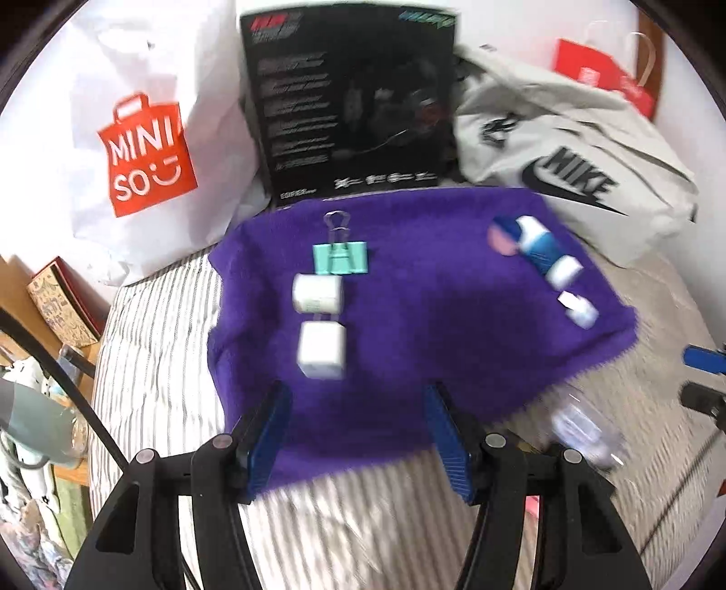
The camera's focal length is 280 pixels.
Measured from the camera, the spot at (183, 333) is 8.4 inches away.
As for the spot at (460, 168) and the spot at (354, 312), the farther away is the spot at (460, 168).
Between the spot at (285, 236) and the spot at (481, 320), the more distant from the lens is the spot at (285, 236).
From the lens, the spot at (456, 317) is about 8.2 inches away.
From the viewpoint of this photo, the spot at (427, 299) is 8.6 inches away.
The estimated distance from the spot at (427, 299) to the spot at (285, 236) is 5.4 inches.
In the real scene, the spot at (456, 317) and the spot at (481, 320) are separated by 0.8 inches, point to point.
